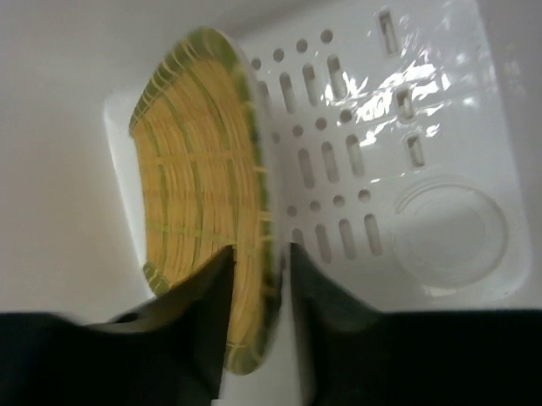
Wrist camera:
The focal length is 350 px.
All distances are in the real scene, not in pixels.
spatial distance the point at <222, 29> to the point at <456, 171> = 183 mm
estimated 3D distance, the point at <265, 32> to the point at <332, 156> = 101 mm
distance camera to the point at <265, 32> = 246 mm
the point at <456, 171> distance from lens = 223 mm
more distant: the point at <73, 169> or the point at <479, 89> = the point at <73, 169>
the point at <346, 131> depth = 240 mm
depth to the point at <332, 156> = 246 mm
